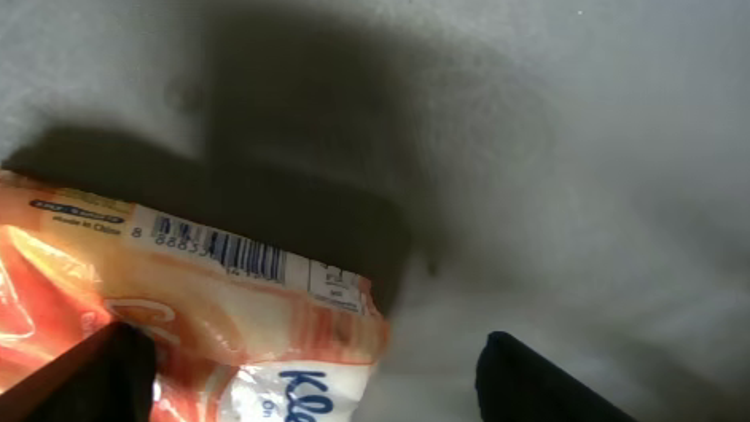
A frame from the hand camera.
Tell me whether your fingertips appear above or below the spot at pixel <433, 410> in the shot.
Above.
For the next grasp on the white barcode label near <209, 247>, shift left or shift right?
Left.
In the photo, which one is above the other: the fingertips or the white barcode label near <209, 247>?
The white barcode label near <209, 247>.
